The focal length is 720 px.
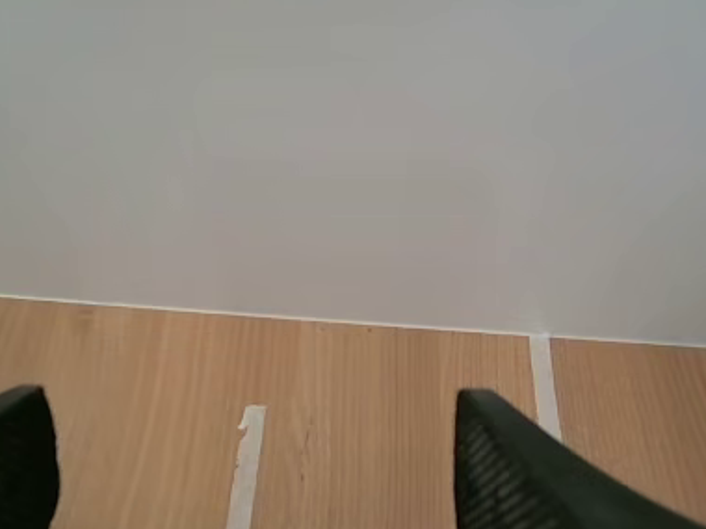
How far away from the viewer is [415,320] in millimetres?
435

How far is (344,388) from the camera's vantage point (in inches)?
16.31

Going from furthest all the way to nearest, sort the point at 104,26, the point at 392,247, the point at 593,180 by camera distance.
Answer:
the point at 392,247 → the point at 593,180 → the point at 104,26

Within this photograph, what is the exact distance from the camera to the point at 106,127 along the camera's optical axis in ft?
1.019

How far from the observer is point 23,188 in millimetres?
351

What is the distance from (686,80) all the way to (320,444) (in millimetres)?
252

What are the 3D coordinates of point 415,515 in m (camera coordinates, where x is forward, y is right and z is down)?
(0.374, 0.031, 0.127)

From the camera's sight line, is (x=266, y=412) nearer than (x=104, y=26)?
No

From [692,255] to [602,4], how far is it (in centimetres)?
17.0

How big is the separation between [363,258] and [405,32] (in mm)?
150

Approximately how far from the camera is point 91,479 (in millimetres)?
376

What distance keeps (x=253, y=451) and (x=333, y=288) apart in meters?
0.099

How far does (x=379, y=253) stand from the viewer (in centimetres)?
38.0

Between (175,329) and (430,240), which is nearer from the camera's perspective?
(430,240)

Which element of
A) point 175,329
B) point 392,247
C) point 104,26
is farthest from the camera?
point 175,329

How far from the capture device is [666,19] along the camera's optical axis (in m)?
0.249

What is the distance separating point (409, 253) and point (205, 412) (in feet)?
0.473

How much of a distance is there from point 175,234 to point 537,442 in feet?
1.009

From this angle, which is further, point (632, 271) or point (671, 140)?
point (632, 271)

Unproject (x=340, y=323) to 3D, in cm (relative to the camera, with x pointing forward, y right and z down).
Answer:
(44.1, -0.8, 3.6)

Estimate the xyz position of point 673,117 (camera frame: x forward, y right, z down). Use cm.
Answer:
(28.8, 12.9, -5.9)

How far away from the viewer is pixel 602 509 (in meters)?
0.075

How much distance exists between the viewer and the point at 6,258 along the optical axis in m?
0.407
